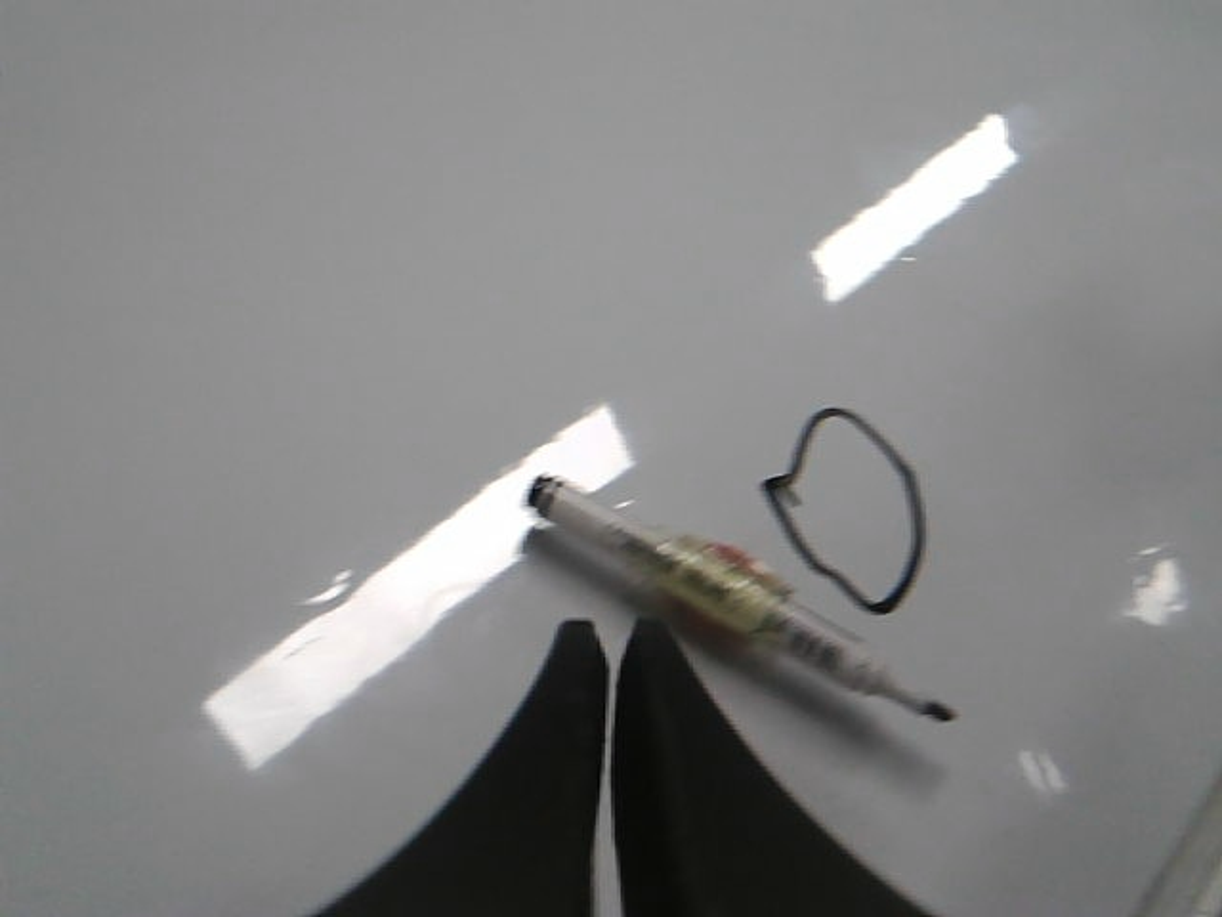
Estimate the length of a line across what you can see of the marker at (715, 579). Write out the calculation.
Physical span ≈ 14.1 cm
Endpoints: (549, 476), (943, 721)
Span in pixels = √((943 - 549)² + (721 - 476)²) = 464 px
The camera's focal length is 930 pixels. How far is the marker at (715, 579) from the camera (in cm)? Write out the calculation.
Distance from the camera = focal length · physical span / span in pixels = 930 · 14.1 / 464 = 28.3 cm
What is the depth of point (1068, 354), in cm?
39.4
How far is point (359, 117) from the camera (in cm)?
40.0
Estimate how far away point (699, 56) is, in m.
0.469
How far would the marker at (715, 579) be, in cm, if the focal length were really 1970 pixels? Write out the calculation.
Distance from the camera = focal length · physical span / span in pixels = 1970 · 14.1 / 464 = 59.9 cm
